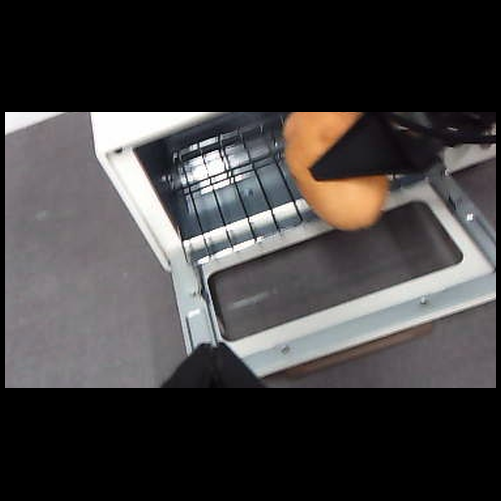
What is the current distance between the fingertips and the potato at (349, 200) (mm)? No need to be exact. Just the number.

377

